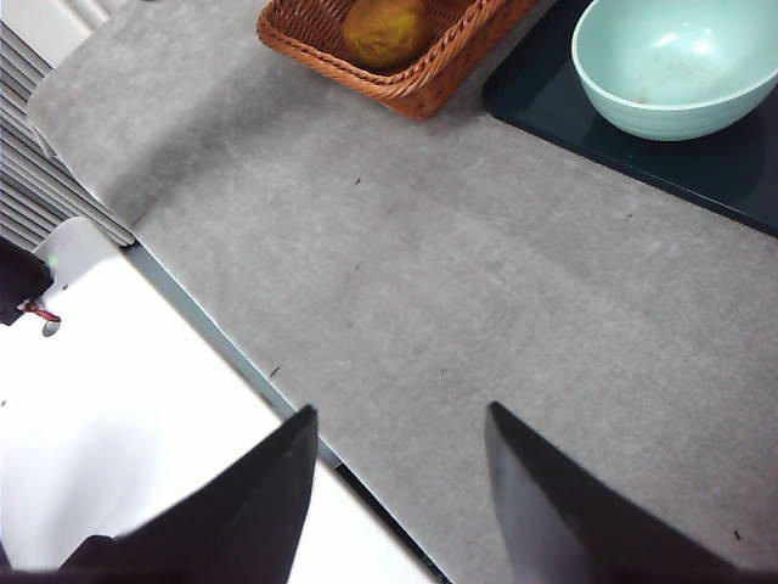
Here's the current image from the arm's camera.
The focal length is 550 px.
<question>how far should the hand go to the side and up or down to be in front of the plate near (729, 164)</question>
<answer>Right 0.196 m / up 0.023 m</answer>
<question>How far is the bowl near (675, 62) from where the fingertips are?</question>
<answer>0.354 m</answer>
<question>to get to the golden oval fruit, which way does the gripper go and how far on each axis</question>
<answer>Left 0.009 m / up 0.106 m / forward 0.365 m</answer>
<question>From the fingertips, how far forward (along the gripper axis) is the plate?</question>
<answer>0.227 m</answer>
